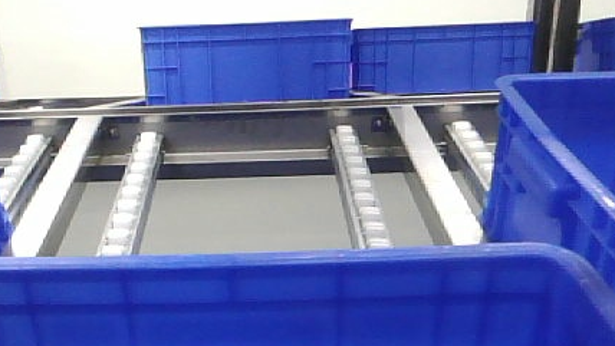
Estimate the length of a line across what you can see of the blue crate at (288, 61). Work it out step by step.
Physical size: about 42.1 cm
Edge pixels: (145, 66), (349, 58)
Apparent size = sqrt((349 - 145)^2 + (66 - 58)^2) = 204 px
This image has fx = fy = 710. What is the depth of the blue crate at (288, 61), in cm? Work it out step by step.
Depth = focal length * physical size / apparent size = 710 * 42.1 / 204 = 146.5 cm
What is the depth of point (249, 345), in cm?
48.2
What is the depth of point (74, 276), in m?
0.458
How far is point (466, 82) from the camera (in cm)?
178.6
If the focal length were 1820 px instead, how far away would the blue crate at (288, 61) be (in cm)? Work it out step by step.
Depth = focal length * physical size / apparent size = 1820 * 42.1 / 204 = 375.6 cm
